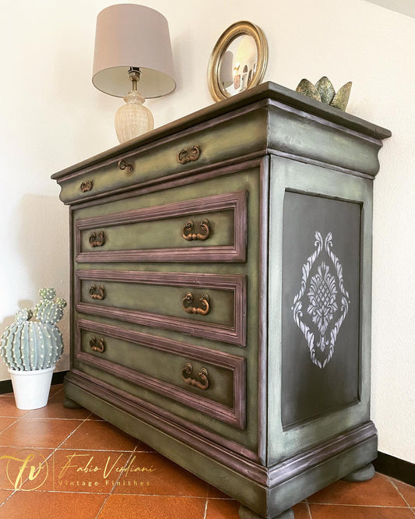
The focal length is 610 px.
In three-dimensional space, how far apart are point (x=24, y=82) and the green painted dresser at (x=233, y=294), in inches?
64.3 inches.

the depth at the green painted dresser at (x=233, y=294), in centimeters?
154.7 centimeters.

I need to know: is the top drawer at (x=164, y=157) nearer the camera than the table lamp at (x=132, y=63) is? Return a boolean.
True

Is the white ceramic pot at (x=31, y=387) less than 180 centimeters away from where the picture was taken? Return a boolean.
False

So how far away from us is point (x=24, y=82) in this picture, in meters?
2.636 meters.

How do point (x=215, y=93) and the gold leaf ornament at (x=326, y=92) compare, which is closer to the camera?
The gold leaf ornament at (x=326, y=92).

